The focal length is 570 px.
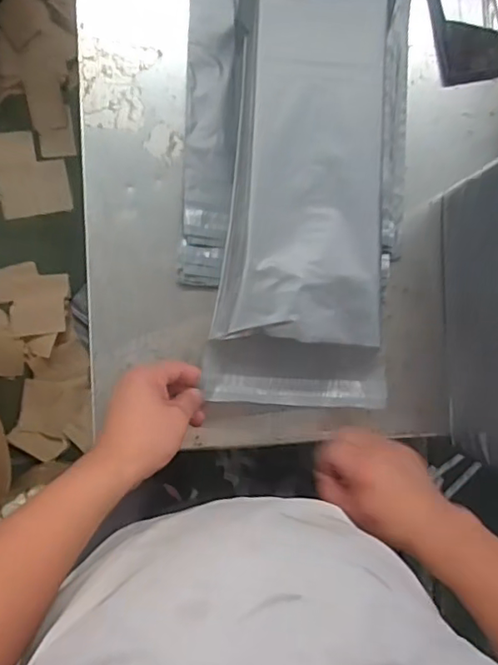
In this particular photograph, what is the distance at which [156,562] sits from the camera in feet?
1.184

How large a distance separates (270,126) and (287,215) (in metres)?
0.086

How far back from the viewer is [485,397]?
59.1 centimetres

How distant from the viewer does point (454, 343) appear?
2.153 ft

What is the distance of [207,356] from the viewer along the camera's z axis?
56.5 centimetres

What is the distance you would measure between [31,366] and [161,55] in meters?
0.937

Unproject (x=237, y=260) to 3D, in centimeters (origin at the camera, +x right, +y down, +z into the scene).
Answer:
(-1.1, -6.9, 54.9)

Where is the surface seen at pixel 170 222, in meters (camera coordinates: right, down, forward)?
(-0.086, -0.120, 0.621)

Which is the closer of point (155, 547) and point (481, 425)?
point (155, 547)

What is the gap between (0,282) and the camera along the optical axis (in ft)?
4.505

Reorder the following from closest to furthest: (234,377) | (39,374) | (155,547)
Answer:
(155,547) < (234,377) < (39,374)

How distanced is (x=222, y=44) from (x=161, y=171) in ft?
0.503

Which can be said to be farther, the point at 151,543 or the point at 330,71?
the point at 330,71

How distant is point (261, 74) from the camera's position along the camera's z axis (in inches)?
21.67

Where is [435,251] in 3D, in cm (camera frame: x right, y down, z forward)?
(21.3, -9.3, 66.8)

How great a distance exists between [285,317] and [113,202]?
9.28 inches

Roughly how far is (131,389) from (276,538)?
7.48 inches

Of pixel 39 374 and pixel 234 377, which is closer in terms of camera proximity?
pixel 234 377

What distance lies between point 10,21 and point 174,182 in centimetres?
106.8

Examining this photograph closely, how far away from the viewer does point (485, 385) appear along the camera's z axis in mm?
588

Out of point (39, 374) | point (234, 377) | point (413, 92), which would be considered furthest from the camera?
point (39, 374)

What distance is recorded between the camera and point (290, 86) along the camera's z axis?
0.549 meters

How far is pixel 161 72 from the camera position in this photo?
63.0 centimetres
